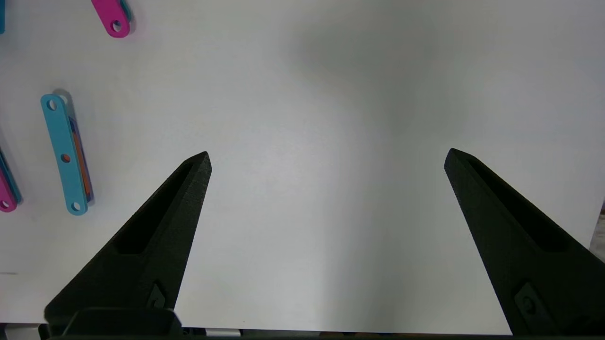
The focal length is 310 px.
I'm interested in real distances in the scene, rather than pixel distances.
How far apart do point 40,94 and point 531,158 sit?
1.504 ft

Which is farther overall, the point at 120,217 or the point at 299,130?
the point at 120,217

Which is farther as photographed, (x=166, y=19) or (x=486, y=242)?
(x=166, y=19)

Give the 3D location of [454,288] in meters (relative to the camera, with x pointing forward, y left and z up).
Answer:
(0.324, -0.159, -0.122)

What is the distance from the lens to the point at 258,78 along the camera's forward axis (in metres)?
0.271

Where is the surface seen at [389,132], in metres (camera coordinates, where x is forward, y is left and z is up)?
(0.279, -0.076, 0.037)

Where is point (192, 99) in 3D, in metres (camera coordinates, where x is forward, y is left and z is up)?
(0.279, 0.103, 0.068)

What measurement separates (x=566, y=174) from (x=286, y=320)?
1.044ft

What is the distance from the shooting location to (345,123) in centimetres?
27.9

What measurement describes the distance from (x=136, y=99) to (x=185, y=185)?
0.736 feet

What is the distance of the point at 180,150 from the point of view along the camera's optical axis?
0.965 ft

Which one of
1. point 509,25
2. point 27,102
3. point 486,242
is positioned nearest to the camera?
point 486,242

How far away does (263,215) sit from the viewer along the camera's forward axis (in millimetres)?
309

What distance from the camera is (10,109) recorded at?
292 mm

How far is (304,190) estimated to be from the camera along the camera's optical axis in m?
0.299

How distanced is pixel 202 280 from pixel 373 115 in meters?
0.251

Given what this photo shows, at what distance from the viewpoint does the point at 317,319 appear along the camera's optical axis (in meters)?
0.346

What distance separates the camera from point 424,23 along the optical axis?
25.2 centimetres

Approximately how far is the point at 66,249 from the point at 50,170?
9.1cm

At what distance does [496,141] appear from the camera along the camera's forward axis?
27.6 centimetres

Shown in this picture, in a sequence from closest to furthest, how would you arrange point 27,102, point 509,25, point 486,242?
1. point 486,242
2. point 509,25
3. point 27,102
